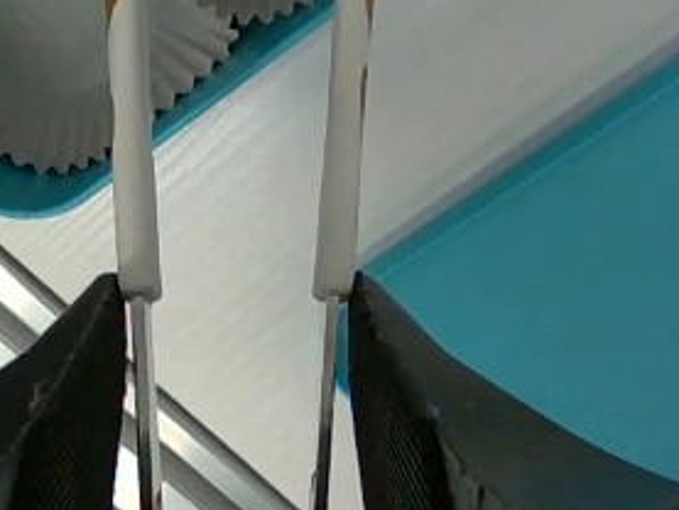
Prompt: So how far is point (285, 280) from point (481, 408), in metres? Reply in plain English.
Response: The estimated distance from point (481, 408) to point (285, 280) is 0.180 metres.

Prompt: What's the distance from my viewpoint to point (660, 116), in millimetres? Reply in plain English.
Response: From the viewpoint of this photo, point (660, 116) is 253 millimetres away.

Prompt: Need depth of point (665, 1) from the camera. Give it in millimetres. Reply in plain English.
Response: The distance between the lens and point (665, 1) is 238 millimetres.

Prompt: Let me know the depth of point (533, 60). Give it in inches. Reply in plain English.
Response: From the lens, point (533, 60) is about 9.6 inches away.

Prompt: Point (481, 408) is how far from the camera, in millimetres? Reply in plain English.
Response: Point (481, 408) lies at roughly 95 millimetres from the camera.

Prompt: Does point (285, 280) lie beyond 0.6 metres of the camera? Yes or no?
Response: no

